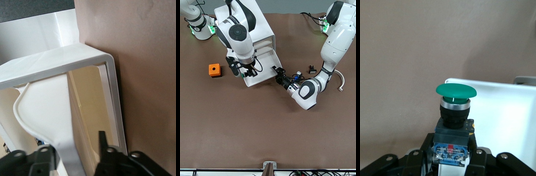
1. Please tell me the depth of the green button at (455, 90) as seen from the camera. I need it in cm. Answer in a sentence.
The camera's distance to the green button at (455, 90) comes out to 13.3 cm.
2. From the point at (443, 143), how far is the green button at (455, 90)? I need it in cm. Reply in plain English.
Straight-line distance, the point at (443, 143) to the green button at (455, 90): 5.2 cm.
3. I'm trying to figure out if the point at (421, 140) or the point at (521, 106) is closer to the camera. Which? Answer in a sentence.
Checking the point at (421, 140) against the point at (521, 106), the one with less depth is the point at (521, 106).
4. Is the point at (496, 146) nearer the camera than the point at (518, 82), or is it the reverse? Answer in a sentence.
Of the point at (496, 146) and the point at (518, 82), the camera is closer to the point at (496, 146).
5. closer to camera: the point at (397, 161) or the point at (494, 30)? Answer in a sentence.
Of the point at (494, 30) and the point at (397, 161), the one nearer the lens is the point at (397, 161).
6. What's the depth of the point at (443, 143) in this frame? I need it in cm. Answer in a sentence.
The point at (443, 143) lies at roughly 13.6 cm from the camera.
